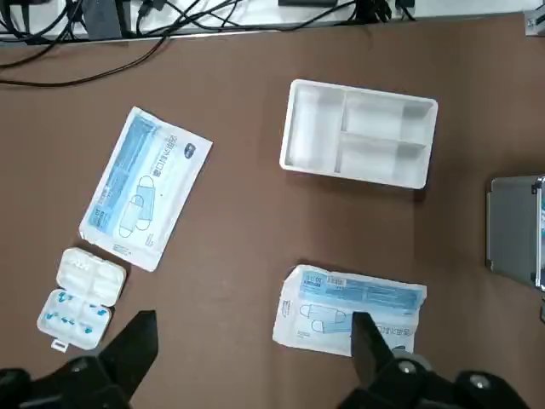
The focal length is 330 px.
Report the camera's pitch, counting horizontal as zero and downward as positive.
88°

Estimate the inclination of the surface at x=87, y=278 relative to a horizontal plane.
3°

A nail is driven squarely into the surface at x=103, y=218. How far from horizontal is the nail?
87°

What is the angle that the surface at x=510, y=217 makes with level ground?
89°

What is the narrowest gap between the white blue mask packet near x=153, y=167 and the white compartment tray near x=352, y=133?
11.8 cm

